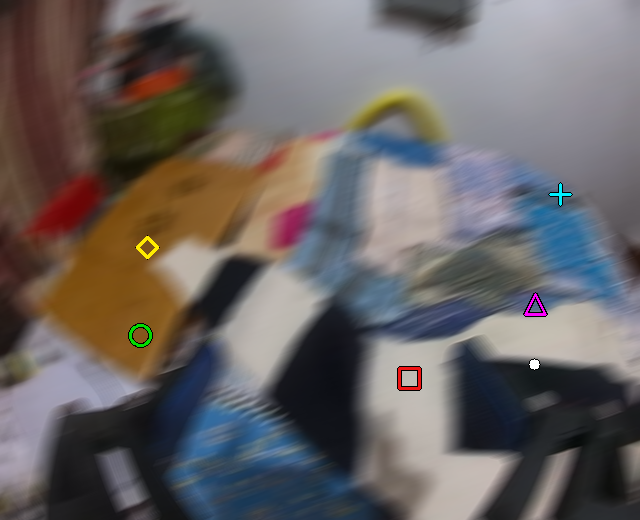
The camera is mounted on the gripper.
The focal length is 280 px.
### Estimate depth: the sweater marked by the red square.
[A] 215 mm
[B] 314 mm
A

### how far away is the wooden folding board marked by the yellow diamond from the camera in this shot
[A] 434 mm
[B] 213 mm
A

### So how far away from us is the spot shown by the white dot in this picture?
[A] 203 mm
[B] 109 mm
A

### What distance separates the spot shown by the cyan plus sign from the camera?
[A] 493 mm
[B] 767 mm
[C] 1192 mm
A

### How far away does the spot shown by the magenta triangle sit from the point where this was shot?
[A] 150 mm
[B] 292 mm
B

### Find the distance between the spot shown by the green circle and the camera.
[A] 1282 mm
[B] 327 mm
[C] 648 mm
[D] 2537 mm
B

